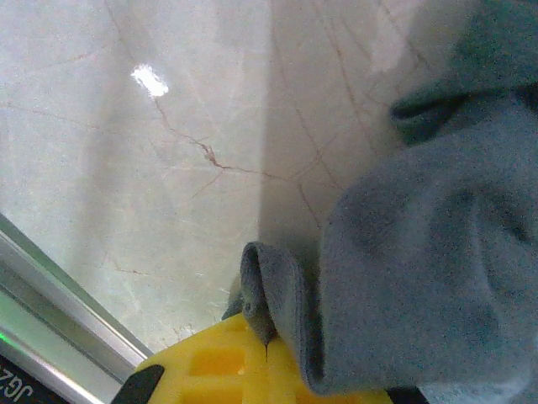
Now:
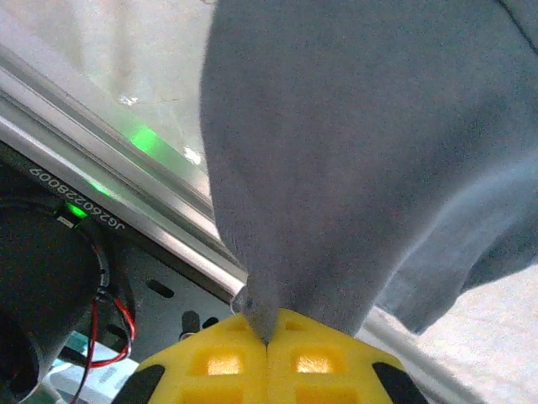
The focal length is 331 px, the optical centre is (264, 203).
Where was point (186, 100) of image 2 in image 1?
[147, 277]
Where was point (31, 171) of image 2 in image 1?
moved
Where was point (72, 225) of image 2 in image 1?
moved
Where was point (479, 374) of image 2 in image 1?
out of view
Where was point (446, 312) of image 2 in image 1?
out of view
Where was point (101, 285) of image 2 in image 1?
moved
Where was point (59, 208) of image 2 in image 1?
moved
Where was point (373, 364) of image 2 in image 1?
on the gripper
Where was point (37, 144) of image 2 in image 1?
out of view
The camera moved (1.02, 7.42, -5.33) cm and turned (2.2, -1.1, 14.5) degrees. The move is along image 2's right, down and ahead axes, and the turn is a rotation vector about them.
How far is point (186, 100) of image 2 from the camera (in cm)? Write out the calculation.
Match in image 1: (147, 277)
Lens distortion: small
Corrected for the turn = (147, 277) rotated by (-2.2, 1.1, -14.5) degrees = (177, 316)
Disparity in y = 316 - 100 = 216 px
Pixels from centre = 316 - 203 = 113 px
Depth = (focal length × move down - pixels from centre × move ahead) / disparity = (331 × 7.42 - 113 × (-5.33)) / 216 = (2456.02 - (-602.29)) / 216 = 3058.31 / 216 = 14.2 cm
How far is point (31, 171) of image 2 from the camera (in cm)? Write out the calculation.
Match in image 1: it moved, so can't triangulate
Depth ≈ 14.8 cm
